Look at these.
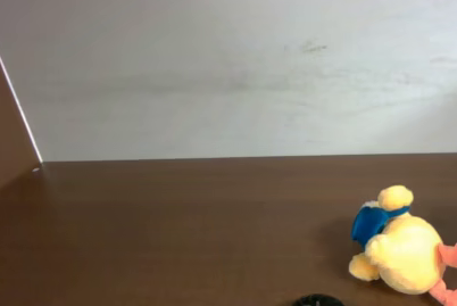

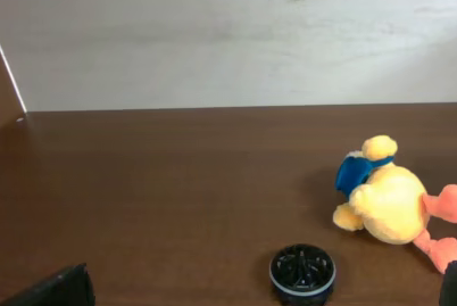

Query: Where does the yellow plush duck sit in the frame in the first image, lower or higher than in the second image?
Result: Lower
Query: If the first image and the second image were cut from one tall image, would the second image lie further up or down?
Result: Down
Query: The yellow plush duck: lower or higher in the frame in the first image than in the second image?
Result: Lower
